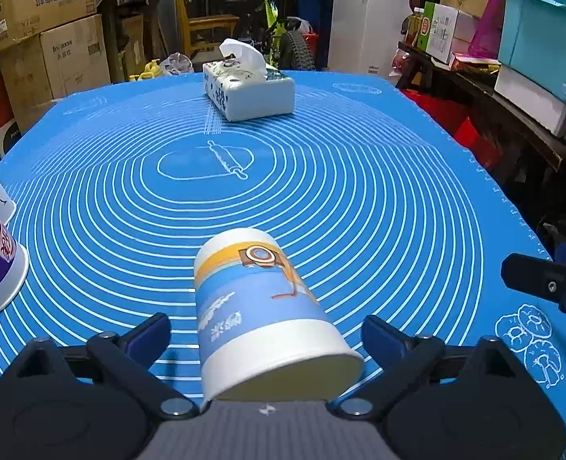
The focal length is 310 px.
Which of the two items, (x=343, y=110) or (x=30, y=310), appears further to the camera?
(x=343, y=110)

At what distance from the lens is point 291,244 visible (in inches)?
8.72

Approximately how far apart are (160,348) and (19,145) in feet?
1.53

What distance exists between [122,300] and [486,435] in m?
0.20

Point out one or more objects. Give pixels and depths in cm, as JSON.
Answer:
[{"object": "tissue box", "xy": [247, 85], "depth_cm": 33.4}]

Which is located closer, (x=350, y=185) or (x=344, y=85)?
(x=350, y=185)

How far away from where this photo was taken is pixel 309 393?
9.8cm

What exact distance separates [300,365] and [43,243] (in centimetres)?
24.3

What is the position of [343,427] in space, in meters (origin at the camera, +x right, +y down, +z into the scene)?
(0.013, 0.039, 0.051)

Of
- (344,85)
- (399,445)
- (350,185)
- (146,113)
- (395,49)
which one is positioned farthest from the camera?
(395,49)

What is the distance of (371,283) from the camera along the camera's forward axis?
0.20 metres

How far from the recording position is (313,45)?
6.091 feet

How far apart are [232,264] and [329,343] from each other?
0.06m

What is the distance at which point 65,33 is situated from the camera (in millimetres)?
680

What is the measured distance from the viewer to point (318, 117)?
383 millimetres

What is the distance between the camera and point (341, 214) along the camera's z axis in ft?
0.81

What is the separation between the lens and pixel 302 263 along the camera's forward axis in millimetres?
209

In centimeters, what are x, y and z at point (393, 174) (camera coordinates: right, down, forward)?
(11.3, -5.7, 29.8)
